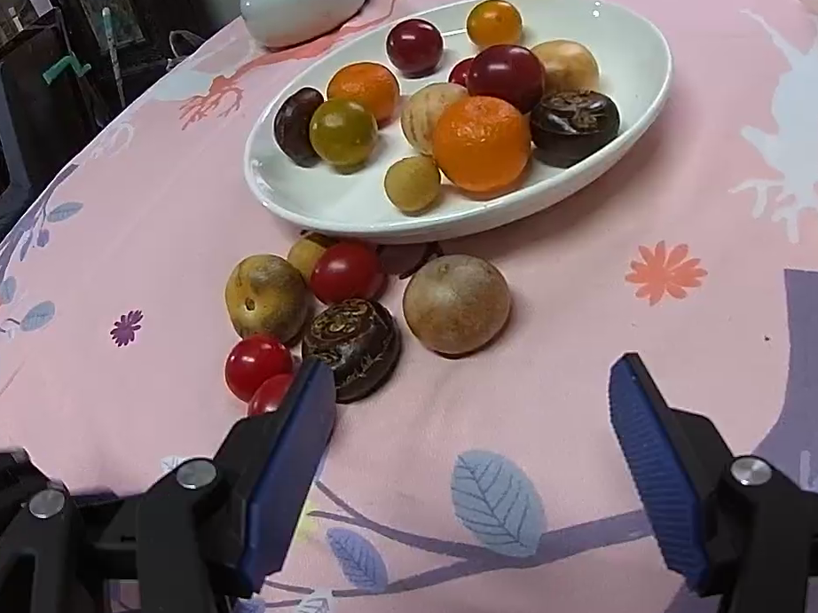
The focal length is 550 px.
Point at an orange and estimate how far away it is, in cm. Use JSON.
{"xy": [479, 137], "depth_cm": 24.2}
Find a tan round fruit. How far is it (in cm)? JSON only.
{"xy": [454, 298], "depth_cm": 19.8}
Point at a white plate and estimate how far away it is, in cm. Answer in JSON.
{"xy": [321, 198], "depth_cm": 29.7}
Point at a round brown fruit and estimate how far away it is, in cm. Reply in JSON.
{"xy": [568, 62], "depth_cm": 28.7}
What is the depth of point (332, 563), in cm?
15.7
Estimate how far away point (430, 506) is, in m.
0.167
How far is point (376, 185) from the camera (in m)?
0.294
